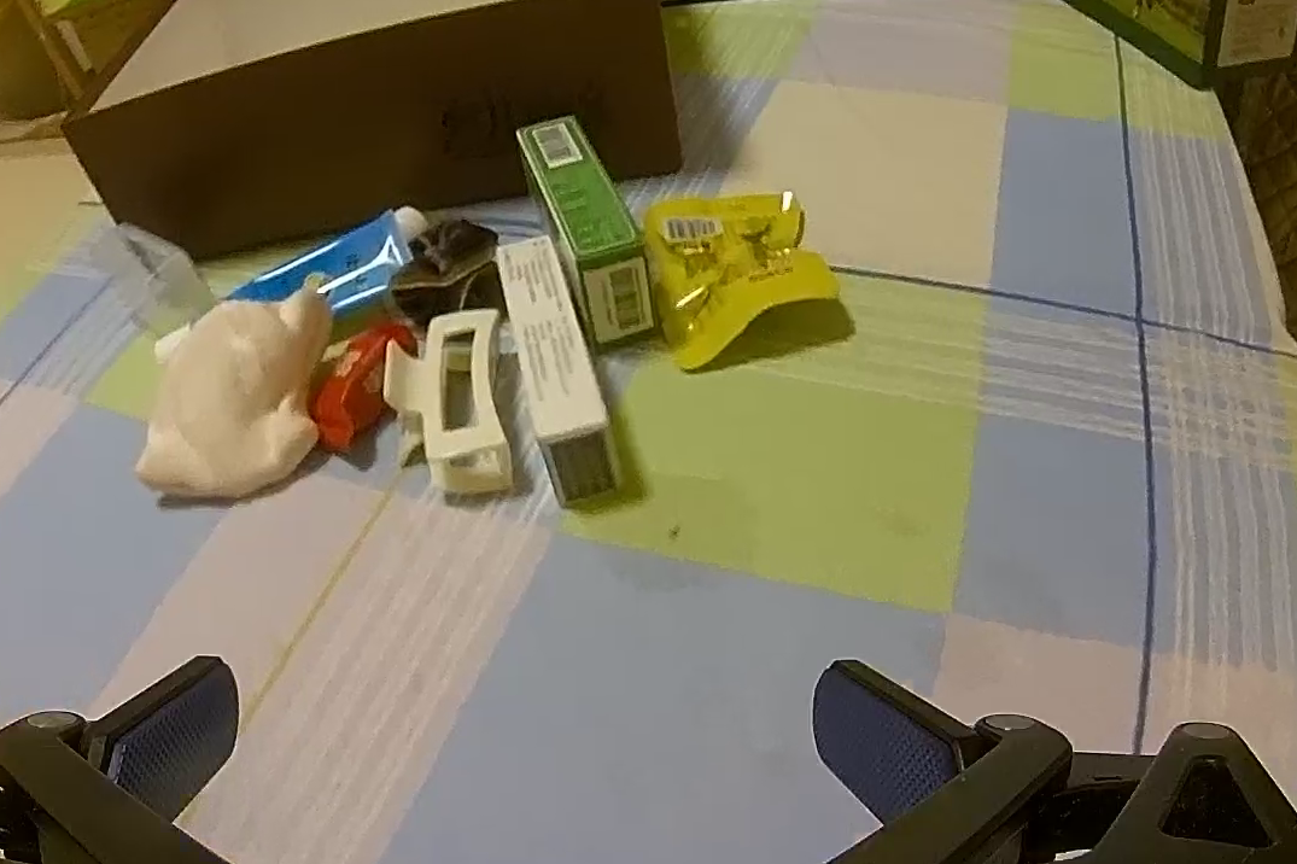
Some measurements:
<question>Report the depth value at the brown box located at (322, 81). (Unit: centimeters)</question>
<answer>Roughly 43.3 centimeters from the viewpoint.</answer>
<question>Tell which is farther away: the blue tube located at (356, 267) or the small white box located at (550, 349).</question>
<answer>It would be the blue tube.</answer>
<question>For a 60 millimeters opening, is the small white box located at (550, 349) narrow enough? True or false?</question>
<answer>true</answer>
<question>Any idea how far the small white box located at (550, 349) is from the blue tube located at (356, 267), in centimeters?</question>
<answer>Roughly 14.5 centimeters.</answer>
